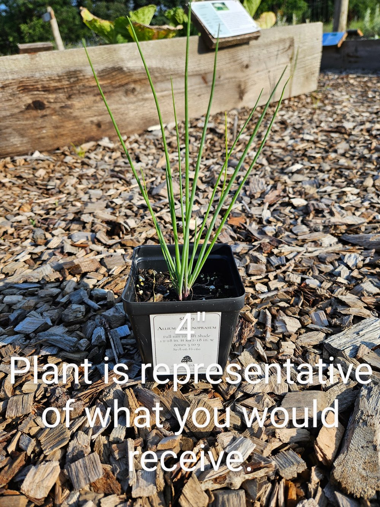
The price tag on pot located at (185, 339) measures 6.3 cm across.
From the image, the width of the square nursery pot located at (172, 314) is estimated at 11.2 cm.
The square nursery pot located at (172, 314) lies at a distance from the price tag on pot located at (185, 339) of about 3.5 cm.
The price tag on pot located at (185, 339) sits 49.0 cm from the camera.
